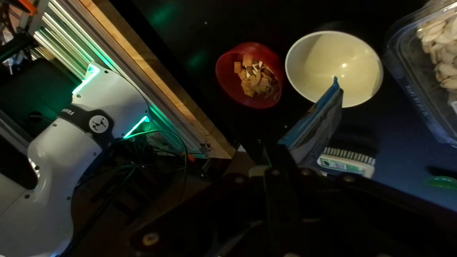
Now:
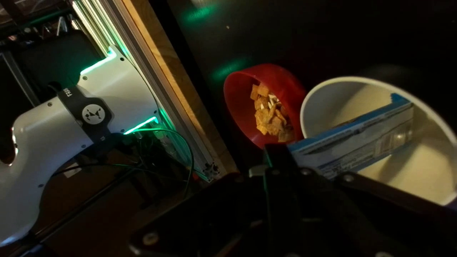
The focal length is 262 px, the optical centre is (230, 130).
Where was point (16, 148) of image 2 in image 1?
[38, 171]
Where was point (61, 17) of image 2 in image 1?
[21, 50]
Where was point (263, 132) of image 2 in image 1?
[251, 96]
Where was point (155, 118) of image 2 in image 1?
[146, 117]
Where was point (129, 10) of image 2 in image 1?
[106, 27]
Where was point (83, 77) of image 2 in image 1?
[76, 95]
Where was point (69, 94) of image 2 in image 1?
[71, 112]
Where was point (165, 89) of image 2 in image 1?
[152, 88]
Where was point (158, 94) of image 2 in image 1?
[148, 94]
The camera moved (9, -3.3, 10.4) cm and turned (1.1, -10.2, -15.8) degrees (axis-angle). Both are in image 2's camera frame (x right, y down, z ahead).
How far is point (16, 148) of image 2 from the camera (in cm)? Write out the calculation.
In image 1: (38, 171)
Lens distortion: small
Corrected for the turn = (38, 171) rotated by (-1.1, 10.2, 15.8) degrees = (97, 129)
Shift in x = 97 - 16 = 81 px
Pixels from centre = 97 - 230 = -133 px
Depth = (focal length · move right - pixels from centre · move ahead) / shift = (262 · 9 - (-133) · 10.4) / 81 = (2358 - (-1383.2)) / 81 = 3741.2 / 81 = 46.2 cm
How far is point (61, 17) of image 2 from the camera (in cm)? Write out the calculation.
In image 1: (21, 50)
Lens distortion: small
Corrected for the turn = (21, 50) rotated by (-1.1, 10.2, 15.8) degrees = (114, 22)
Shift in x = 114 - 61 = 53 px
Pixels from centre = 114 - 230 = -116 px
Depth = (focal length · move right - pixels from centre · move ahead) / shift = (262 · 9 - (-116) · 10.4) / 53 = (2358 - (-1206.4)) / 53 = 3564.4 / 53 = 67.3 cm
